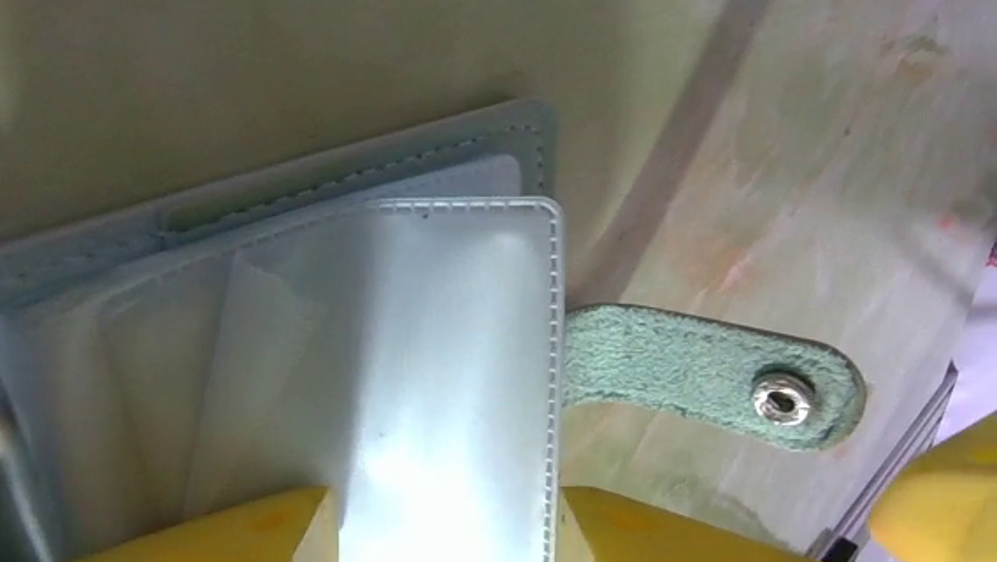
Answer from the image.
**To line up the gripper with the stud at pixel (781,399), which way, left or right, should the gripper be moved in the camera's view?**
right

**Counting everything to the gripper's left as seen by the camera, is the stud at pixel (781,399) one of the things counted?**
no

